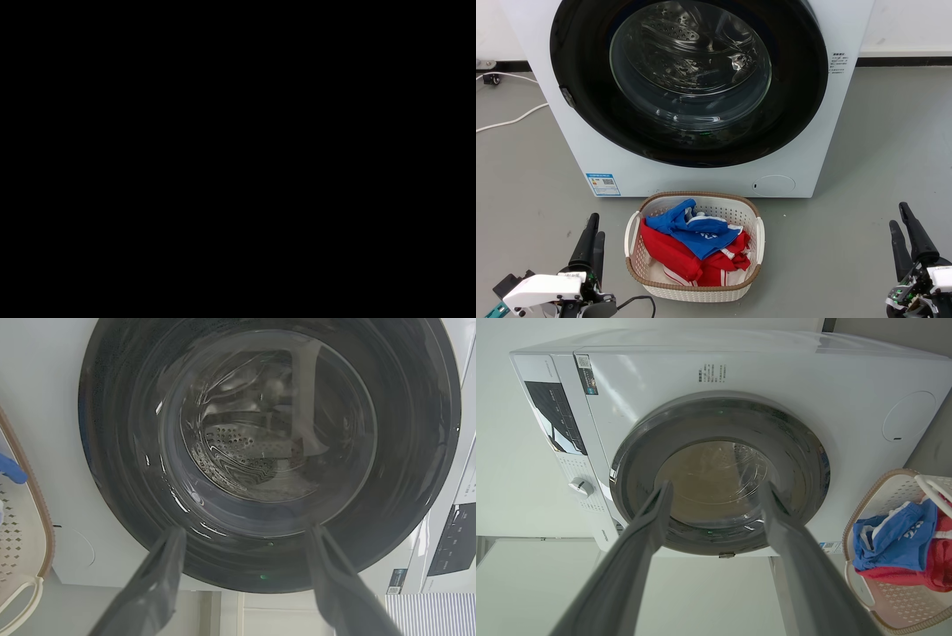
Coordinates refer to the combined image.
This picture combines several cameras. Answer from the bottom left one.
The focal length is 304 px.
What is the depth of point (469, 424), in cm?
40.6
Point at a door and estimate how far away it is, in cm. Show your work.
Position in the image: (421, 423)
Endpoints: (83, 445), (456, 445)
Size in pixels = 456 - 83 = 373 px
Real size ≈ 49.1 cm
Distance = focal length · real size / size in pixels = 304 · 49.1 / 373 = 40.0 cm
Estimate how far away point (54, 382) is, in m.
0.410
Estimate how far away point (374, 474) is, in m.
0.430
